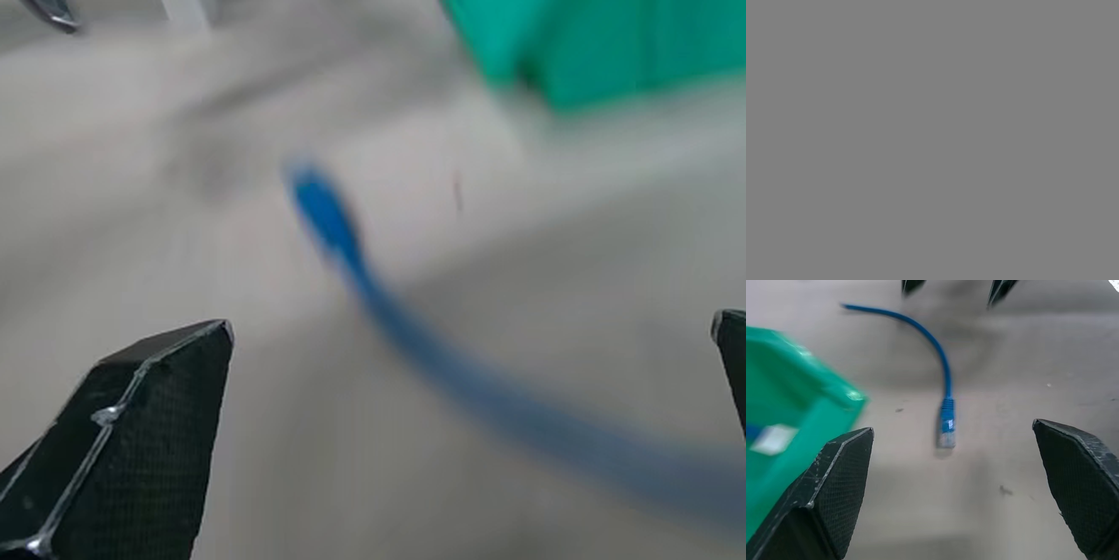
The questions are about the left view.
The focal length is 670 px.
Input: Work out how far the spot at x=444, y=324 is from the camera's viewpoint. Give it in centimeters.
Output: 15.3 cm
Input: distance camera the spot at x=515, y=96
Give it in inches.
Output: 8.5 in
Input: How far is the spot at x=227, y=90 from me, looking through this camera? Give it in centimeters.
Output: 24.6 cm
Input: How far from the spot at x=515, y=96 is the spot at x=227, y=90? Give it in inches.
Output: 4.1 in
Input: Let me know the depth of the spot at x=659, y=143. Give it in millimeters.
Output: 187 mm
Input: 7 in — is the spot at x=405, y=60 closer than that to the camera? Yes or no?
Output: no
